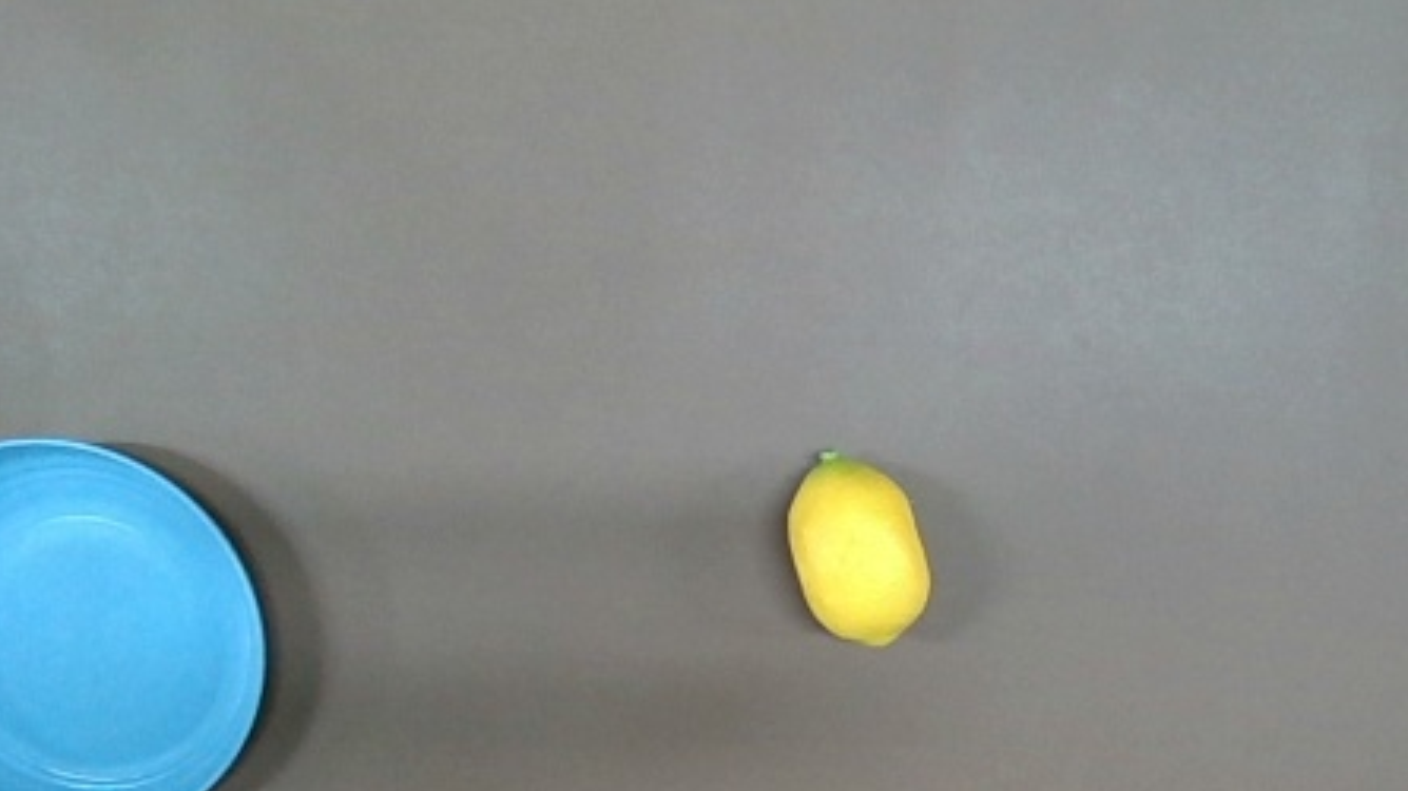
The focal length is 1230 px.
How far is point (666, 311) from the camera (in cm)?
58.7
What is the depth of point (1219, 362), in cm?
58.8
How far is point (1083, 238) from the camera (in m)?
0.579
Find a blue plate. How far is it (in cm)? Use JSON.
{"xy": [64, 631], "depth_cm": 60.4}
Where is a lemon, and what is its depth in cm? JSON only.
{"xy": [859, 552], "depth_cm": 55.0}
